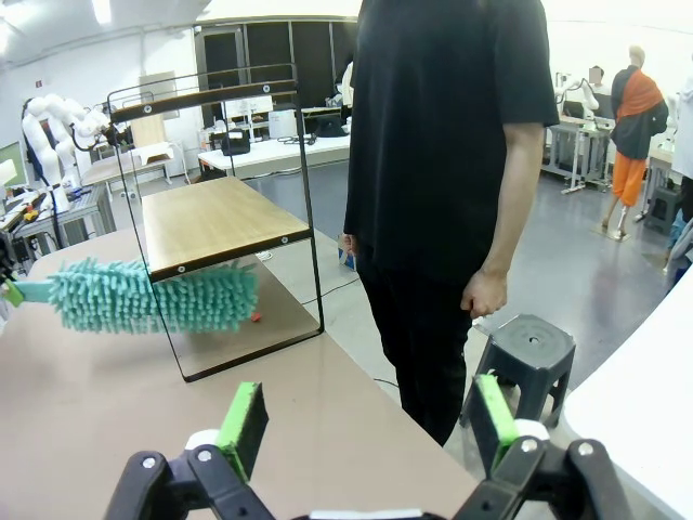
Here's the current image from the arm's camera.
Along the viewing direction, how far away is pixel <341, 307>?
It's about 7.1 ft away.
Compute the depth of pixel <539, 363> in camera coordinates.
Close to 3.5 ft.
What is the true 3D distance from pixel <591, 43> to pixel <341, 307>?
The distance is about 17.9 ft.
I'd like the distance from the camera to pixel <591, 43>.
About 13.8 ft from the camera.
